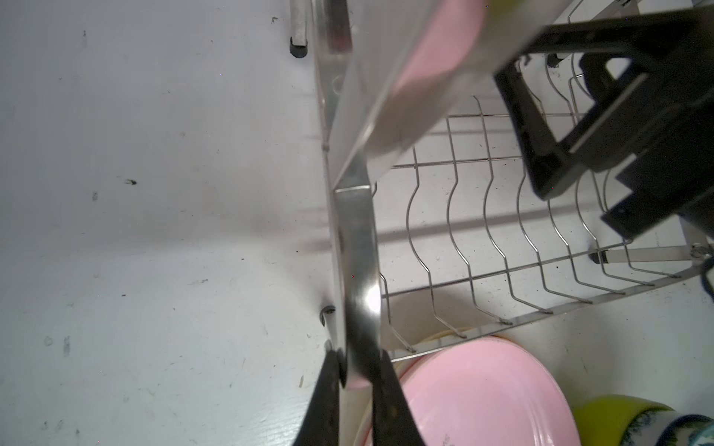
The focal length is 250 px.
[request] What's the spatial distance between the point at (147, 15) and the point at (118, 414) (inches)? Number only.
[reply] 11.1
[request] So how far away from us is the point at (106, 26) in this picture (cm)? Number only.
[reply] 19.8
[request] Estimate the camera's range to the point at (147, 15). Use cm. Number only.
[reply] 20.6
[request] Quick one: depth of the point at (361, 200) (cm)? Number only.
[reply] 7.1
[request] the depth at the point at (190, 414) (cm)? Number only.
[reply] 17.8
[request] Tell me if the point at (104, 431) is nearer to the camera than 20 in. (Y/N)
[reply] Y.
